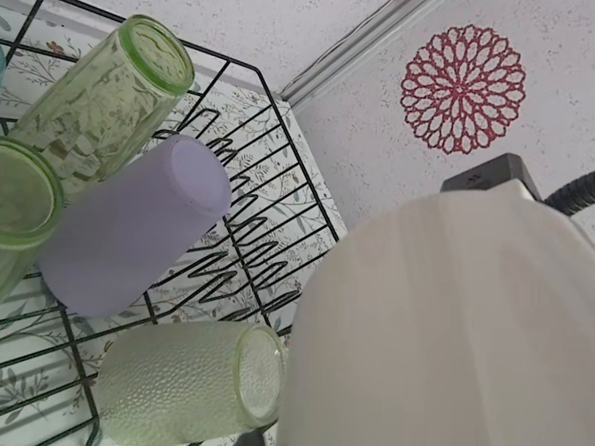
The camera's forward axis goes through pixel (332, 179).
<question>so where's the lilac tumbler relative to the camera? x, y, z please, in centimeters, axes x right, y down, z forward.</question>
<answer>-10.7, 2.9, 31.8</answer>
